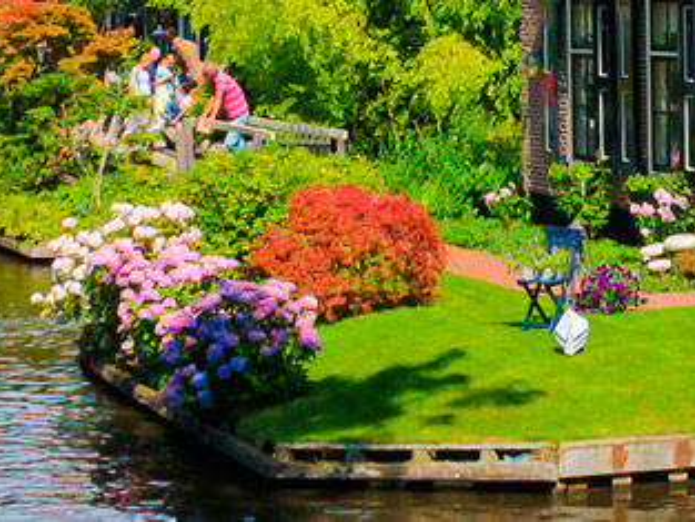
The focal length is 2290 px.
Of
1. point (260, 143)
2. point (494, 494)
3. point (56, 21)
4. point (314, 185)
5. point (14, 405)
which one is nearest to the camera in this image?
point (494, 494)

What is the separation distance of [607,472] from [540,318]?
6107 millimetres

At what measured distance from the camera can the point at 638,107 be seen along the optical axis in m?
29.9

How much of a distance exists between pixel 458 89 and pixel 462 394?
63.3ft

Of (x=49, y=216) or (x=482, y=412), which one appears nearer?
(x=482, y=412)

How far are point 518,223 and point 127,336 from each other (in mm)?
10810

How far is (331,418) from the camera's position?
20.5 meters

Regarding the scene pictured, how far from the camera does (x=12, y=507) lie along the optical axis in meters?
18.5

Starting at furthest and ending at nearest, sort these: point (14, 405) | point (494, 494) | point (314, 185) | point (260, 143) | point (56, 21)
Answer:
point (56, 21), point (260, 143), point (314, 185), point (14, 405), point (494, 494)

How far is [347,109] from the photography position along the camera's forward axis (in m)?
41.8

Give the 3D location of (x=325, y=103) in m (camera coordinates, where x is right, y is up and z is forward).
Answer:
(-0.41, 2.90, 42.07)

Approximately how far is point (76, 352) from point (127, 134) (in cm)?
1583

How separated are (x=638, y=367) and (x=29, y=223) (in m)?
17.1

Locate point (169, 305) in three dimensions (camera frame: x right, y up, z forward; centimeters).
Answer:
(-175, -44, 2242)

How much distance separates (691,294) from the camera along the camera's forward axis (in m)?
26.1

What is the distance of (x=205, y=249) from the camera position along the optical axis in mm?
27183

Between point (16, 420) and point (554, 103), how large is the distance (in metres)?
12.8

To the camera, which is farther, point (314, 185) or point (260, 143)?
point (260, 143)

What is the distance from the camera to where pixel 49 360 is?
25.7 meters

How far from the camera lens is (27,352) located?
26383 mm

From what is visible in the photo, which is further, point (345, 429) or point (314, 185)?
point (314, 185)

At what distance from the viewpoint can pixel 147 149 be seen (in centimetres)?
4186

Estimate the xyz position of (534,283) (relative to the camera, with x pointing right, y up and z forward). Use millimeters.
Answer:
(1935, -231, 23908)
